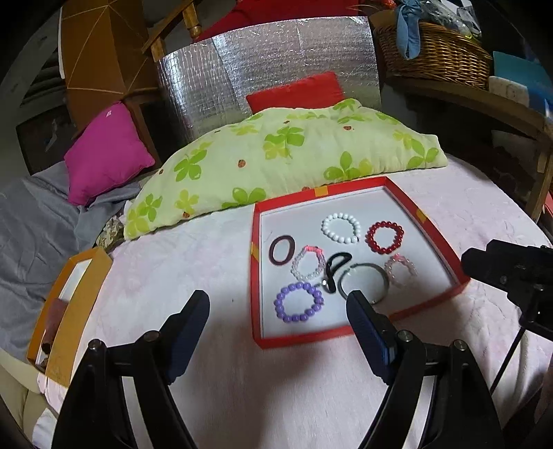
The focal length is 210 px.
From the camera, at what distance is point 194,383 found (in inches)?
7.55

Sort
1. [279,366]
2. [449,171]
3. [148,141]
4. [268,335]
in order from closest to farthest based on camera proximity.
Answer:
[279,366], [268,335], [449,171], [148,141]

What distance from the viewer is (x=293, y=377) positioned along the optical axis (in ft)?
0.60

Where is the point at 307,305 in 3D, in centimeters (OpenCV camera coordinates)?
(3.7, 8.1, 23.9)

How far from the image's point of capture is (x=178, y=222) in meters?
0.49

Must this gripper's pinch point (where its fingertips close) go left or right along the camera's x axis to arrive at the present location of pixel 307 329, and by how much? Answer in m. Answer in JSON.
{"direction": "right", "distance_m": 0.035}

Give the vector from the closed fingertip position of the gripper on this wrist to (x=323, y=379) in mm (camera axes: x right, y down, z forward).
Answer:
(48, 107, 44)

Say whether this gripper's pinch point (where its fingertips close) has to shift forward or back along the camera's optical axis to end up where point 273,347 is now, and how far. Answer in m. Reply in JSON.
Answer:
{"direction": "forward", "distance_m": 0.077}

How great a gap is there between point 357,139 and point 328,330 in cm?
39.7

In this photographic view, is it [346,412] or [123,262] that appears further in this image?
[123,262]

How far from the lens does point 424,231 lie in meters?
0.27

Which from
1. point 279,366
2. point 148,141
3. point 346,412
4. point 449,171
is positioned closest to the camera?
point 346,412

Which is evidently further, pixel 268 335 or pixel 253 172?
pixel 253 172

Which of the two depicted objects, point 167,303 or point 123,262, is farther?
point 123,262

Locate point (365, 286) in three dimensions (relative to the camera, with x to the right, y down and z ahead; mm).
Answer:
(108, 60, 237)

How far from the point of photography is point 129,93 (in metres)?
0.56

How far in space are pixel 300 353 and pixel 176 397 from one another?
0.16 meters

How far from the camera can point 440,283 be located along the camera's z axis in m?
0.21

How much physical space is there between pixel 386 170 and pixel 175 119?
0.95m

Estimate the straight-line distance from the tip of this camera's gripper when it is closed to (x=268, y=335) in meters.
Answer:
0.12

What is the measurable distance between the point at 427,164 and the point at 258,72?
0.78m

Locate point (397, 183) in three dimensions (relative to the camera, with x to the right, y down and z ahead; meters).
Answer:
(0.265, -0.117, 0.398)

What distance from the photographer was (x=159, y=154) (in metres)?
0.80

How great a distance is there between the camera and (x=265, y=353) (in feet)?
0.69

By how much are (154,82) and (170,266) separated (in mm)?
989

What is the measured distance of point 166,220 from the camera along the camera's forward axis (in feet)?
1.49

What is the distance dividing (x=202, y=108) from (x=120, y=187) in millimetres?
525
